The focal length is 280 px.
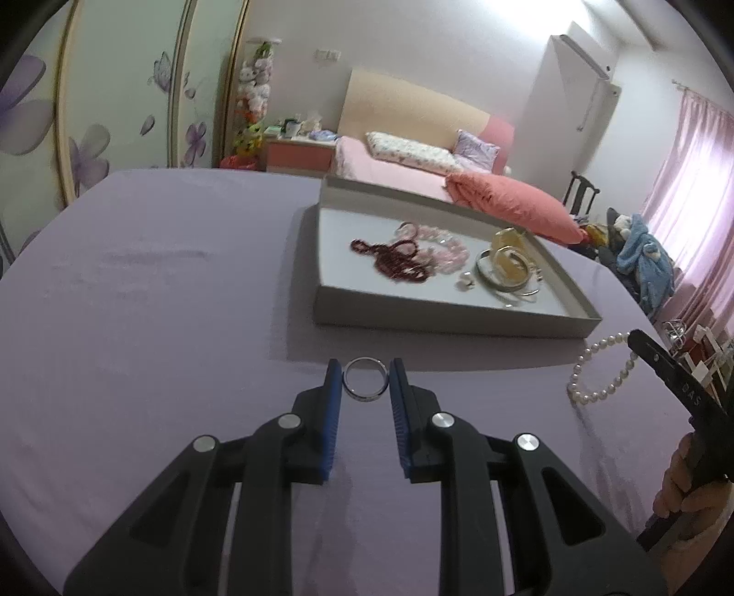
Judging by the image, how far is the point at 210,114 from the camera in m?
1.341

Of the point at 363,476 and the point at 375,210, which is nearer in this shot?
the point at 363,476

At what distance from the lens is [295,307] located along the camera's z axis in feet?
0.664

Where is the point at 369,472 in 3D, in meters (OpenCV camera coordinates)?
(0.002, 0.092, 0.129)

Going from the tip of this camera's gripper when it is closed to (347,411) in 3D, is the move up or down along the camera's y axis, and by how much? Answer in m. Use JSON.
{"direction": "down", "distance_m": 0.030}

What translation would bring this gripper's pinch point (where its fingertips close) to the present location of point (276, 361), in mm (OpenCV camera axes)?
(-55, 4, 35)

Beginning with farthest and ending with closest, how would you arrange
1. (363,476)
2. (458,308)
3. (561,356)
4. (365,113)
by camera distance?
(365,113)
(561,356)
(458,308)
(363,476)

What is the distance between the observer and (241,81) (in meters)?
1.333

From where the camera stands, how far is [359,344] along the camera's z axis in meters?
0.192

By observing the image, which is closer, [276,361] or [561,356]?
[276,361]

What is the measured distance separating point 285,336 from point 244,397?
5.2 centimetres

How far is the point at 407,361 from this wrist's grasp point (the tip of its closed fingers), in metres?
0.068

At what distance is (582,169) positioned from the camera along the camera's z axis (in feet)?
7.240

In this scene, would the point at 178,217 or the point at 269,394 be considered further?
the point at 178,217

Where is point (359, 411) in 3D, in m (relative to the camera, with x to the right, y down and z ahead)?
(-0.003, 0.065, 0.156)

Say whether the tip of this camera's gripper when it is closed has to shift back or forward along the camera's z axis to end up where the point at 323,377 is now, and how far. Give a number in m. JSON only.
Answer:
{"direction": "forward", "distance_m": 0.036}

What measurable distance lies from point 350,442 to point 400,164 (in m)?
1.822

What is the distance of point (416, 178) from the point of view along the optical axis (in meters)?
1.536

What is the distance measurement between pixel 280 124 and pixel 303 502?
2.210m

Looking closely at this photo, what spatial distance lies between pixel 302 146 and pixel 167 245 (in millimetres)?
1739

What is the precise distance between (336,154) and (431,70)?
107.5 centimetres

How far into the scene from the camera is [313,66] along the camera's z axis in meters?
1.491

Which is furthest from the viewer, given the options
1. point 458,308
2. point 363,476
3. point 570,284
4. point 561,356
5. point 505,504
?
point 570,284

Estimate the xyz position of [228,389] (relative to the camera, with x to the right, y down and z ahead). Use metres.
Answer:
(-0.079, 0.051, 0.143)

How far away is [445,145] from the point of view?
1.987 meters

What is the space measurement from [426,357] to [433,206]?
0.239 m

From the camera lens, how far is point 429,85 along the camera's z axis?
1.689 metres
